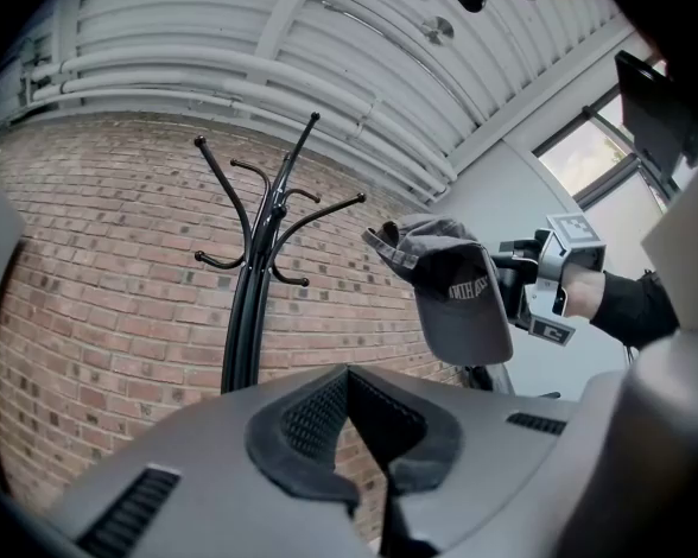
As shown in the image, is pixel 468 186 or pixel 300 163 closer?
pixel 300 163

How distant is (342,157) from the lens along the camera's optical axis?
1230 millimetres

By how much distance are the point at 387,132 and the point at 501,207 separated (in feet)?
3.68

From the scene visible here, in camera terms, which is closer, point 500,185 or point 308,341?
point 308,341

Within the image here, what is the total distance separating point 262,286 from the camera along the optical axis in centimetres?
28.2

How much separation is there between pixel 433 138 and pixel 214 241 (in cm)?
197.9

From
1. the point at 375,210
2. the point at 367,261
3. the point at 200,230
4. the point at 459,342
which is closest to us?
the point at 459,342

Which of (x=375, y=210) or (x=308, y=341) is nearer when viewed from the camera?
(x=308, y=341)

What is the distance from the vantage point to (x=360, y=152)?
1178mm

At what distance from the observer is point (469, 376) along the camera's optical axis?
766 millimetres

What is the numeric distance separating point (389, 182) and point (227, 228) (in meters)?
1.40

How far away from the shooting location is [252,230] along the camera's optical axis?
32.6 cm

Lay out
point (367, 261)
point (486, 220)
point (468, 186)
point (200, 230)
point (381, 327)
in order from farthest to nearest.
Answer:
1. point (468, 186)
2. point (486, 220)
3. point (367, 261)
4. point (381, 327)
5. point (200, 230)

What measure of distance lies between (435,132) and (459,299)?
6.215 ft

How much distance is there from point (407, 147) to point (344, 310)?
1.52 m

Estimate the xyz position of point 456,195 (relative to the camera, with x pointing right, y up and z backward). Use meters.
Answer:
(1.094, 0.856, -1.577)

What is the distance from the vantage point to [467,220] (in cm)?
146.2

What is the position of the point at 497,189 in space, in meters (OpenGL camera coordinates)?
(1.309, 0.792, -1.216)

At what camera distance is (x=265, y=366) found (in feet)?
1.59

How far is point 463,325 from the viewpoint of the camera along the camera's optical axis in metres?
0.24

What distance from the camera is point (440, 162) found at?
1.24m

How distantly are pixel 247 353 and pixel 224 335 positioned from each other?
321 mm

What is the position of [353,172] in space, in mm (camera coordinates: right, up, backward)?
(34, 833, -1283)
